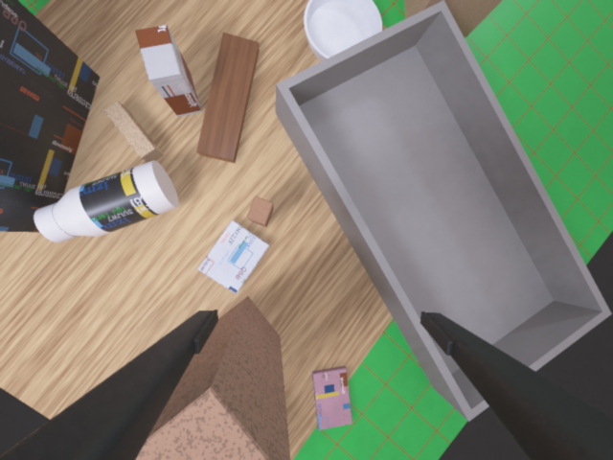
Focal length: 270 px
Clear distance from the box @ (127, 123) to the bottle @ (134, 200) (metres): 0.008
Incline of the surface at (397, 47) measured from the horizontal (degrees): 90
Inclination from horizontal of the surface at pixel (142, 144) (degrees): 1
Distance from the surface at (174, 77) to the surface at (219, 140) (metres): 0.060
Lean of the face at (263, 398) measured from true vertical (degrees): 0
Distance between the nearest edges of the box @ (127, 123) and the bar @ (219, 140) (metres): 0.032
